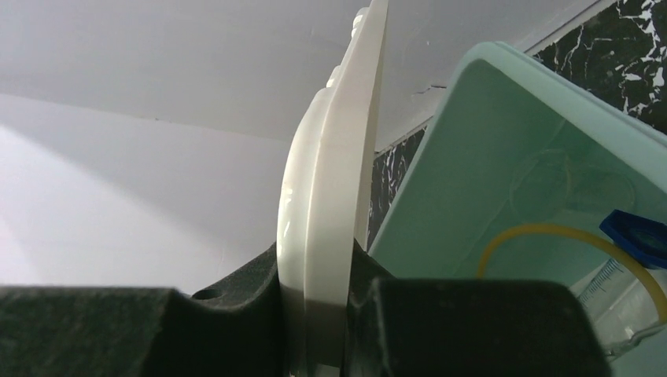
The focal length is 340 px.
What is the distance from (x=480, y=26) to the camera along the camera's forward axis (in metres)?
0.387

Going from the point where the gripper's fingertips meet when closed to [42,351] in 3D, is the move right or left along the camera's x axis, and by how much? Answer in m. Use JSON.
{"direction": "left", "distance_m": 0.018}

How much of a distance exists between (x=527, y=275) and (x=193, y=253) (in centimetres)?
65.4

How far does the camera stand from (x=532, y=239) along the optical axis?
1.092 feet

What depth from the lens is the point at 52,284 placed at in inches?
26.64

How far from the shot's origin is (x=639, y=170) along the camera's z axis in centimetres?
12.3

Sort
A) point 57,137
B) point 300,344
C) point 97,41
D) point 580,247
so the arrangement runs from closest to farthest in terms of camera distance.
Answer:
point 300,344 < point 580,247 < point 97,41 < point 57,137

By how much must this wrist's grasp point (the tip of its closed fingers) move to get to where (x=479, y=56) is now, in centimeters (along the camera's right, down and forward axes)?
(10.6, -11.0, 8.0)

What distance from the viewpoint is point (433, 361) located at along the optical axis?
3.0 cm

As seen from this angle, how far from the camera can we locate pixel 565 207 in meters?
0.307

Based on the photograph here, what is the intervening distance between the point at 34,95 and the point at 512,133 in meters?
0.895

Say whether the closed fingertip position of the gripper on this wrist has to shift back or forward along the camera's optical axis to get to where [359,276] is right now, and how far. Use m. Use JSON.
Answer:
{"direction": "back", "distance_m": 0.062}

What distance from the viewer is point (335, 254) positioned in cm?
8.4

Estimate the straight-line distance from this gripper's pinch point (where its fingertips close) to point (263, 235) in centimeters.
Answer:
67.1

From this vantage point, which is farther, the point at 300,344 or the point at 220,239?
the point at 220,239

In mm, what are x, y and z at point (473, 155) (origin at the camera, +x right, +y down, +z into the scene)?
(121, -31, 294)

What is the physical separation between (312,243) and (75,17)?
0.560 meters

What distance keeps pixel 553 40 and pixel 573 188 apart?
16.4 centimetres

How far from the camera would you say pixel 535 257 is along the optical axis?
1.084ft

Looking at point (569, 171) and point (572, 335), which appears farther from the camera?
point (569, 171)

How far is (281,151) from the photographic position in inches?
32.96

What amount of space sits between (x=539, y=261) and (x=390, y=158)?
0.445 meters

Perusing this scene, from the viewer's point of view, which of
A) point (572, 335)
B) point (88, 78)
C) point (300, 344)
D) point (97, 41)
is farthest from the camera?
point (88, 78)

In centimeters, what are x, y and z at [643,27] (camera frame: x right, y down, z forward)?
(24.6, -13.1, 27.0)

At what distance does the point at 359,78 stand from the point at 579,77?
12.69 inches

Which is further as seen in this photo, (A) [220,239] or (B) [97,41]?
(A) [220,239]

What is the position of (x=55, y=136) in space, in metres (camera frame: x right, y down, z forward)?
(-0.592, -0.119, 0.716)
